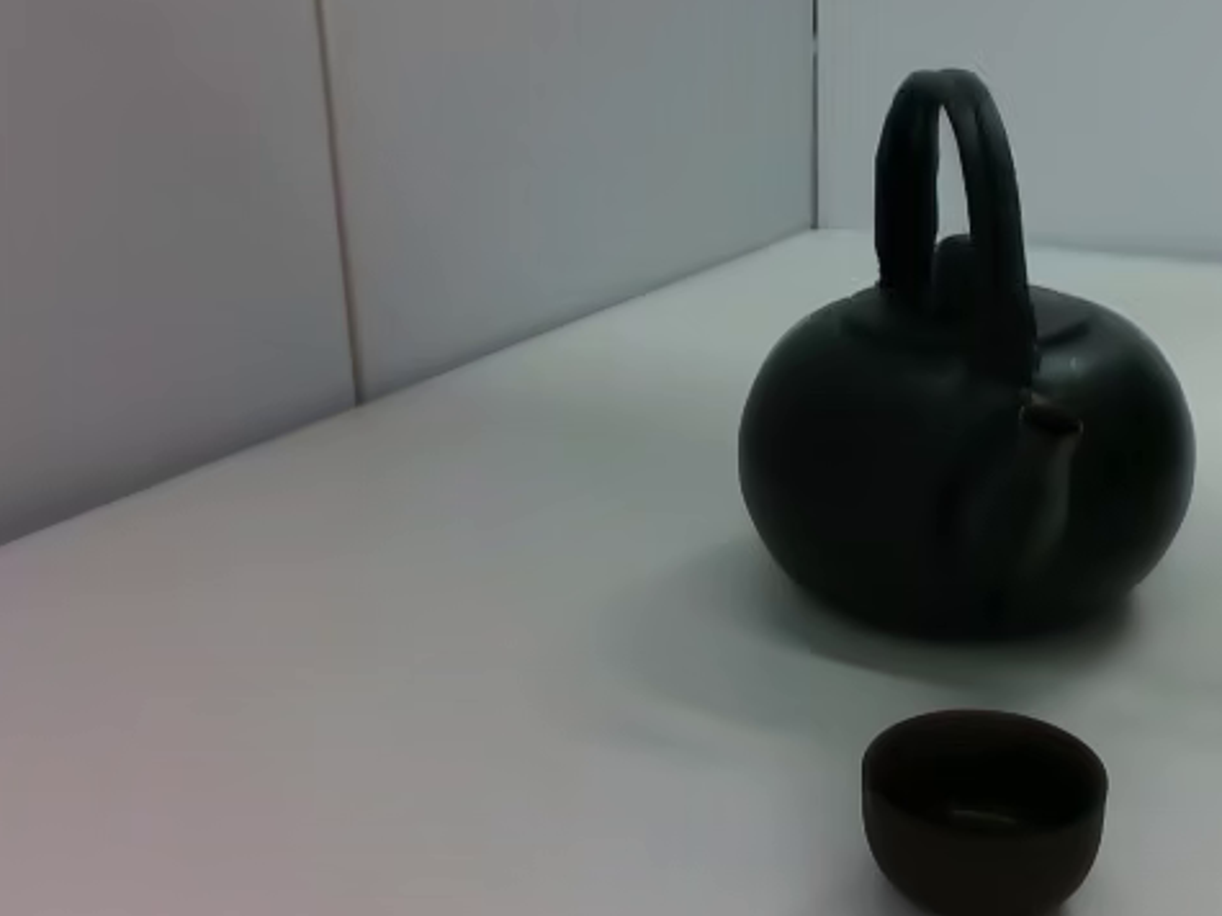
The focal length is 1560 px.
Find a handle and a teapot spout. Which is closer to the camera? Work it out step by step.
Handle: at (909, 153), depth ~ 43.1 cm
Teapot spout: at (1012, 510), depth ~ 38.8 cm
Depths: 38.8 < 43.1
Closer to the camera: teapot spout
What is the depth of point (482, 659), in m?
0.438
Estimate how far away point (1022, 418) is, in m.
0.364
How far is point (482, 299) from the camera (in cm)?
72.0
